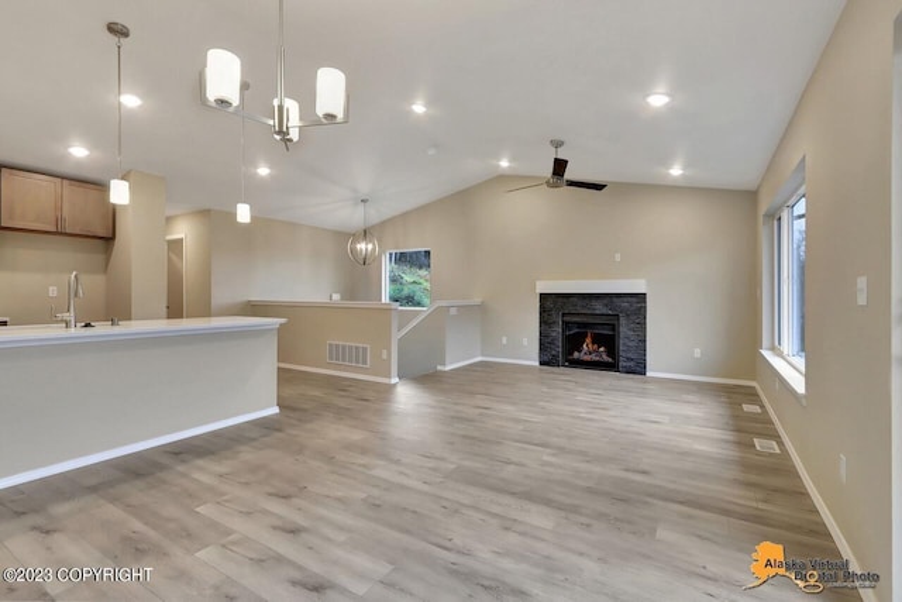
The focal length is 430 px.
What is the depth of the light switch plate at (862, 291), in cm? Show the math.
Edge pixels: (861, 276), (861, 306)
Physical span ≈ 12.4 cm
Apparent span = 306 − 276 = 30 px
Distance = focal length × physical span / apparent span = 430 × 12.4 / 30 = 177.7 cm
